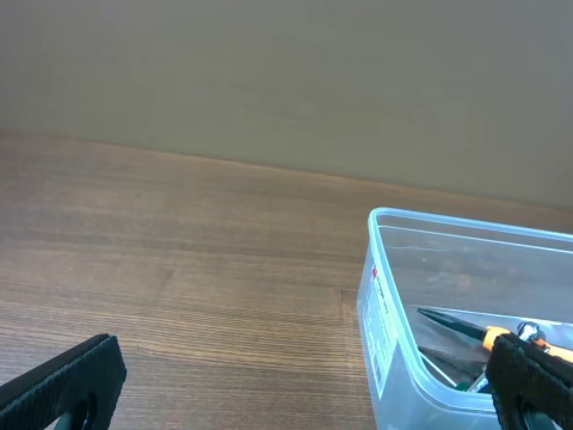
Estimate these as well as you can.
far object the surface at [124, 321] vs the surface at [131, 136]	the surface at [131, 136]
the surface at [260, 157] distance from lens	61.7 cm
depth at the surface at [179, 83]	56.3 cm
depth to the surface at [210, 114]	58.4 cm
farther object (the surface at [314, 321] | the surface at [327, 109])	the surface at [327, 109]
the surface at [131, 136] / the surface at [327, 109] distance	30.2 cm
